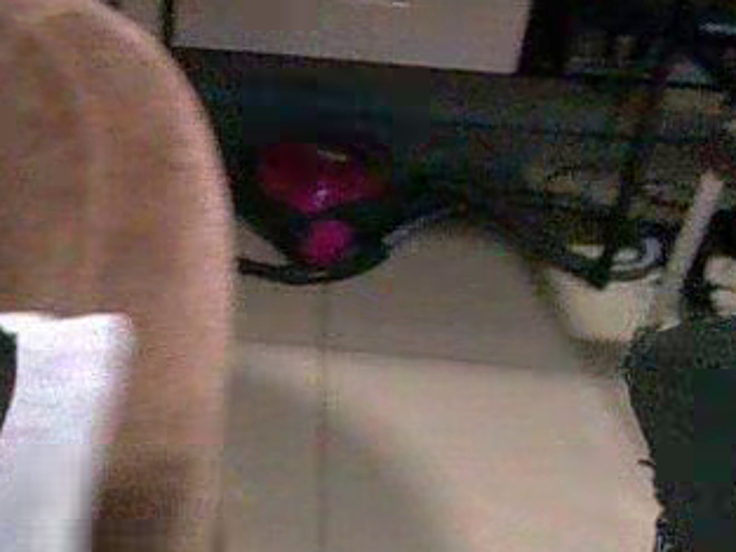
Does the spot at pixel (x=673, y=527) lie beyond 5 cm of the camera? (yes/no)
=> Yes.
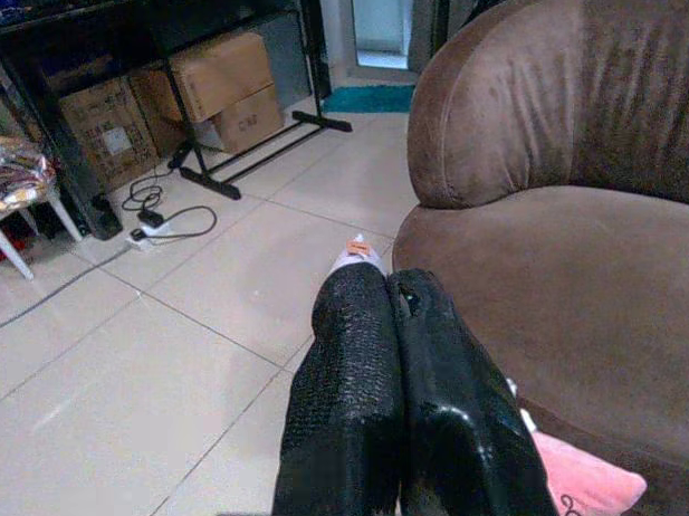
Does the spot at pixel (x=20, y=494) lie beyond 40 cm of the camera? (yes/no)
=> Yes.
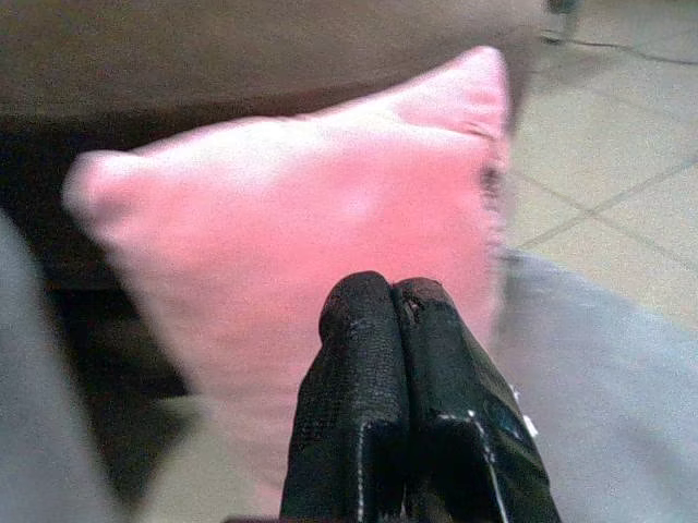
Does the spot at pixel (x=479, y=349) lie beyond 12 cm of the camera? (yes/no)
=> No.
